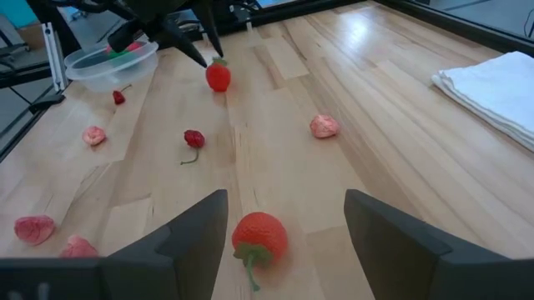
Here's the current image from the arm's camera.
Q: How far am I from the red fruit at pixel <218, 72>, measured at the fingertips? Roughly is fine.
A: 343 millimeters
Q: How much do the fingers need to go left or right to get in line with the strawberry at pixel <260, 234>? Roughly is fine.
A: 13 millimeters left
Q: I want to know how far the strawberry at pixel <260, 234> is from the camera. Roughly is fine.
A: 187 millimeters
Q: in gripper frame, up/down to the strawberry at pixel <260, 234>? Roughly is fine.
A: 64 millimeters down
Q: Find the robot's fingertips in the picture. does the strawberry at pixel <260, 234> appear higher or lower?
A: lower
